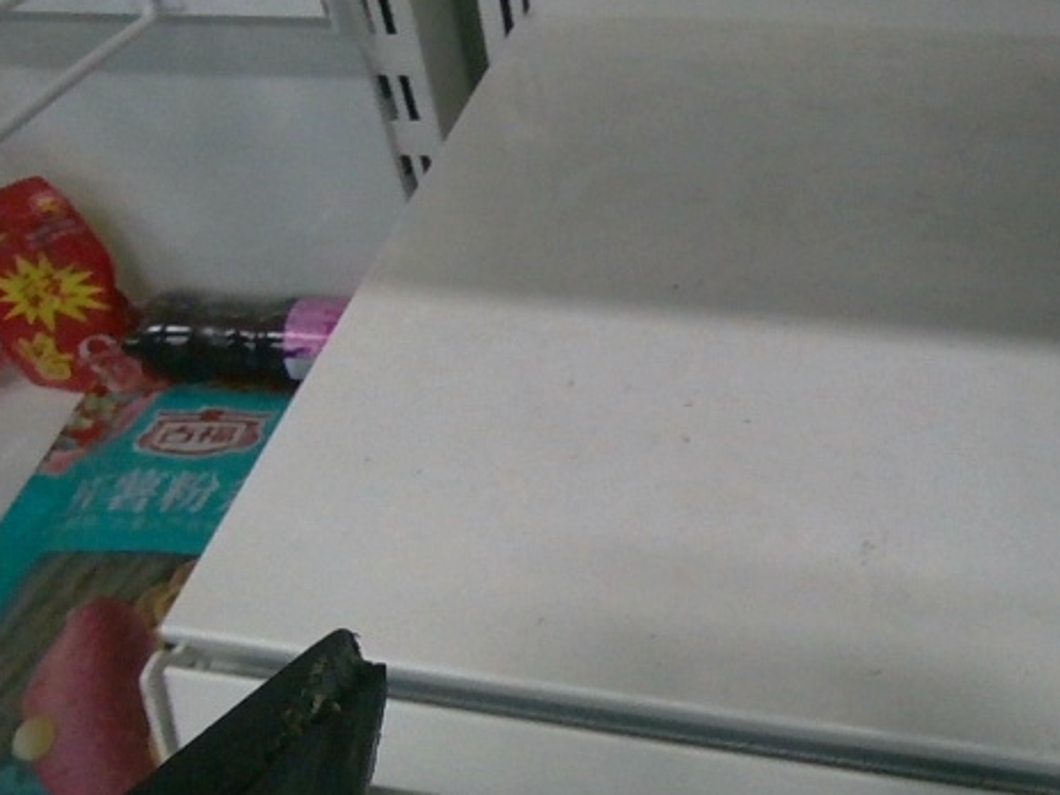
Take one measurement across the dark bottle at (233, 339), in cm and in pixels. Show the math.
Actual span ~ 5.1 cm
Edge pixels: (233, 376), (235, 301)
Span in pixels = sqrt((235 - 233)**2 + (376 - 301)**2) = 75 px
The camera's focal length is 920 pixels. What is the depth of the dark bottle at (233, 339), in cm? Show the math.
Depth = focal length * actual span / span in pixels = 920 * 5.1 / 75 = 62.6 cm
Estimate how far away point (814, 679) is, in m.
0.224
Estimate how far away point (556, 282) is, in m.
0.322
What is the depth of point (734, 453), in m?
0.269
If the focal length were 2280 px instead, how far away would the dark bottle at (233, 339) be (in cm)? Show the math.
Depth = focal length * actual span / span in pixels = 2280 * 5.1 / 75 = 155.0 cm
